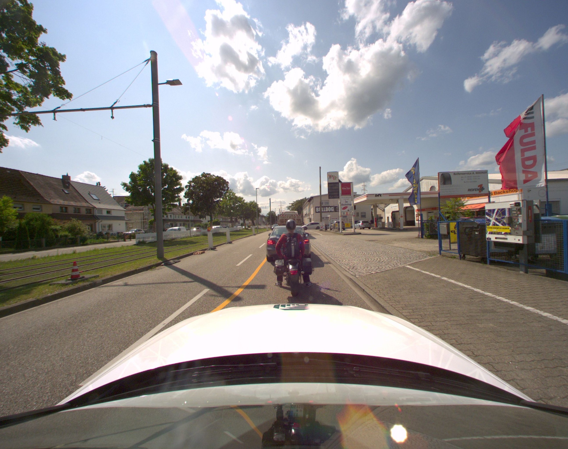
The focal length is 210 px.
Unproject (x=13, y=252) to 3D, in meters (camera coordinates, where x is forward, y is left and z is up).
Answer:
(17.90, 23.12, -2.40)

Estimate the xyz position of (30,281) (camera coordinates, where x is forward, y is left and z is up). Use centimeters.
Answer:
(691, 837, -188)

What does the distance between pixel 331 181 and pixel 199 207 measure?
2434 cm

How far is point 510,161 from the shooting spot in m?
9.11

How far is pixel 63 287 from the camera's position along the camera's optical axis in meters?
5.52

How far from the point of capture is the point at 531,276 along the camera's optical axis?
476cm

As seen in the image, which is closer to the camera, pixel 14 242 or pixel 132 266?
pixel 132 266

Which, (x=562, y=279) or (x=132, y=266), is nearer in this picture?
(x=562, y=279)

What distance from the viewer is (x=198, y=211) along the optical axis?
3837 centimetres

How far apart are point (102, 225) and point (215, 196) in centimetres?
2055

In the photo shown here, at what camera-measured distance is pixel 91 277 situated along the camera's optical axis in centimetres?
645

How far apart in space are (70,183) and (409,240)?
51.5 metres

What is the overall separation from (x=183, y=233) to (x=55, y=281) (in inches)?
960

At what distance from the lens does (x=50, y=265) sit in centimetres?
1022

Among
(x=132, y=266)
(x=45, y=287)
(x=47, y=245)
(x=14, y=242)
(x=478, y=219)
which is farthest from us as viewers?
(x=14, y=242)

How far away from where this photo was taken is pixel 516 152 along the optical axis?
894 cm

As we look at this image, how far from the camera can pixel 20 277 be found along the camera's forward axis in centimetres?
776

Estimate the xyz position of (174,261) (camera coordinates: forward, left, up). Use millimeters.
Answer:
(9673, 5180, -1732)

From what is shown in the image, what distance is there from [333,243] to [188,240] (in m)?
19.2

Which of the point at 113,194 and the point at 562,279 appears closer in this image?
the point at 562,279

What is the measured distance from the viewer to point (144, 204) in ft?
76.7

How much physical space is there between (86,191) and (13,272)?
40.3 metres

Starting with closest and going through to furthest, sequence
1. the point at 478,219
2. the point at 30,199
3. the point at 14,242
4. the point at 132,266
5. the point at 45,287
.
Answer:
the point at 45,287, the point at 478,219, the point at 132,266, the point at 14,242, the point at 30,199
